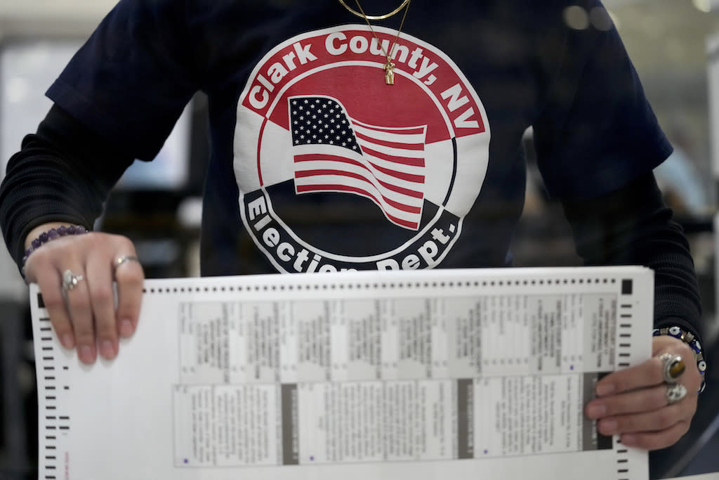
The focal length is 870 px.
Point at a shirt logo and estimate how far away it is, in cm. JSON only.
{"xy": [357, 152], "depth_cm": 75.3}
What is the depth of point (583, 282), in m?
0.717
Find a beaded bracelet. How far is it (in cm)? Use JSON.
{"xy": [691, 345], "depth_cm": 78.3}
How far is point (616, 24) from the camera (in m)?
0.792
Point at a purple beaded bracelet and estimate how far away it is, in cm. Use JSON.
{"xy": [51, 237], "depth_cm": 72.5}
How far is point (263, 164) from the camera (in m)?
0.768
